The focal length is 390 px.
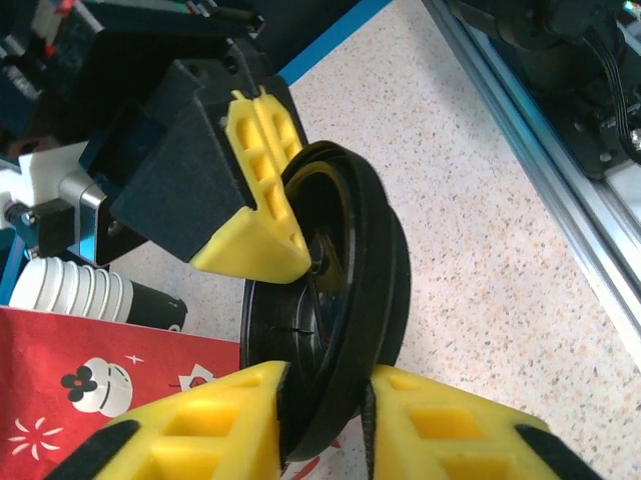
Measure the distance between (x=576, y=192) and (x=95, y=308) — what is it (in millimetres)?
477

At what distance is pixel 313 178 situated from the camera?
4.84 inches

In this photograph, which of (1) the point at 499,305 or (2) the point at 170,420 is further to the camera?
(1) the point at 499,305

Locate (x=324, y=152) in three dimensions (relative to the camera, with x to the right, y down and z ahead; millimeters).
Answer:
(1, -26, 116)

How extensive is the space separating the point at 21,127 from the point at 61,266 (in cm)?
37.8

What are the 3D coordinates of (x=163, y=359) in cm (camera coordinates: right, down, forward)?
(-11.2, 8.6, 27.6)

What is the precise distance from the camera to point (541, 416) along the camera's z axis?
256 mm

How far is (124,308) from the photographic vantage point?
45.4cm

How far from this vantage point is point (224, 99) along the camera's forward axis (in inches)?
4.55

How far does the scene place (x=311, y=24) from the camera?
57.3cm

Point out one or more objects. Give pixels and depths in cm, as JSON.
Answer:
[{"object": "desk", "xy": [481, 200], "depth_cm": 33.3}, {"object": "black lid", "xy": [353, 235], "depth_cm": 8.5}]

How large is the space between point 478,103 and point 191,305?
1.427 ft

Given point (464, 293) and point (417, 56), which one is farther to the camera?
point (417, 56)

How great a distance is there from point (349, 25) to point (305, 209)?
504mm

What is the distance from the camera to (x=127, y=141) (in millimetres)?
130

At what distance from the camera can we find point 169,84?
0.112 m

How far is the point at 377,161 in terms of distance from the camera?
422mm

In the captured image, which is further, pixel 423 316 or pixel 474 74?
pixel 474 74
